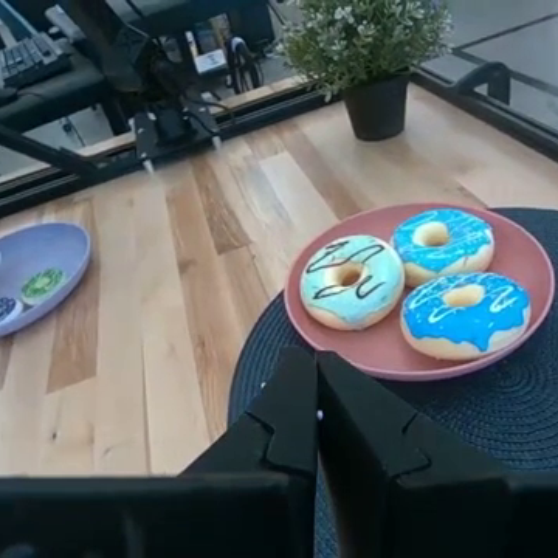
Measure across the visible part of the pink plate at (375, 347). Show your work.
Real span ≈ 18.8 cm
Edge pixels: (285, 292), (554, 292)
Span in pixels = 554 - 285 = 269 px
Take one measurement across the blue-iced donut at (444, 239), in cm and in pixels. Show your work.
Real span ≈ 7.3 cm
Edge pixels: (398, 254), (492, 232)
Span in pixels = √((492 - 398)² + (254 - 232)²) = 97 px
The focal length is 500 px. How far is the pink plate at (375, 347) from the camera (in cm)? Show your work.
Depth = focal length × real span / span in pixels = 500 × 18.8 / 269 = 34.9 cm
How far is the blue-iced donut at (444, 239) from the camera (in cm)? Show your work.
Depth = focal length × real span / span in pixels = 500 × 7.3 / 97 = 37.6 cm
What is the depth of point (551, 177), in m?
0.489
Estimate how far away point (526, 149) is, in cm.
53.9
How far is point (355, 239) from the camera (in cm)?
40.6
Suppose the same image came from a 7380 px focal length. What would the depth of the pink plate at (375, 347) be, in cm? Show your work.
Depth = focal length × real span / span in pixels = 7380 × 18.8 / 269 = 515.8 cm
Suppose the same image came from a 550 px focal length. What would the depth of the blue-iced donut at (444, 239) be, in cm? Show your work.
Depth = focal length × real span / span in pixels = 550 × 7.3 / 97 = 41.4 cm
